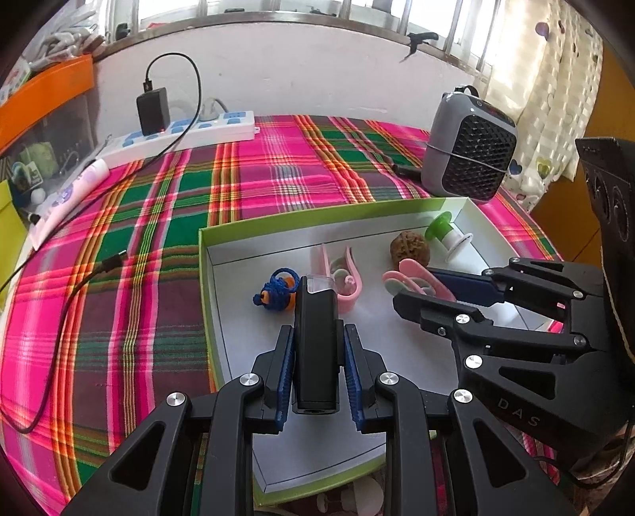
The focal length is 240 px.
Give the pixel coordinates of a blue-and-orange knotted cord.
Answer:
(278, 292)

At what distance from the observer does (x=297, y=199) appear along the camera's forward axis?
218 mm

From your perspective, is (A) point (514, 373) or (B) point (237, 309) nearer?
(A) point (514, 373)

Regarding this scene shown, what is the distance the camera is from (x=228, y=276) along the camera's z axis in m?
0.16

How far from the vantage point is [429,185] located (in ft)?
0.81

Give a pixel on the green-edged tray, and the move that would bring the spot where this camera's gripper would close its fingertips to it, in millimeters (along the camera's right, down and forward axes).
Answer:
(203, 254), offset (-65, -44, -1)

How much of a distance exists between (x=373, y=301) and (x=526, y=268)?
0.355 feet

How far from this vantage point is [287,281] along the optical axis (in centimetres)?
14.3

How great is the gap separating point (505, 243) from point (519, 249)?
104 mm

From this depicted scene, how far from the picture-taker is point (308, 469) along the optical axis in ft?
0.30

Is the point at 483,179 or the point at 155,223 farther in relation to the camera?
the point at 483,179

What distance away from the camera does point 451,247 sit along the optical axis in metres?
0.17

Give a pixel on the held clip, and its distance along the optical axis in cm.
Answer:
[413,278], 14.9 cm

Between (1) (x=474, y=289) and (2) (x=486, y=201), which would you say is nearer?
(1) (x=474, y=289)

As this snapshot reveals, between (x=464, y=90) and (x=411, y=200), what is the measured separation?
19.3 cm

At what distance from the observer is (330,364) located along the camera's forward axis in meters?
0.10

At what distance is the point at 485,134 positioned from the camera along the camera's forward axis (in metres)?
0.18

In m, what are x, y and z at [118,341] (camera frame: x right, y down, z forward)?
(-0.130, 0.047, 0.115)

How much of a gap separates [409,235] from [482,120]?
165 mm

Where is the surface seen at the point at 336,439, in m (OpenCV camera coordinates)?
(0.010, 0.087, 0.104)
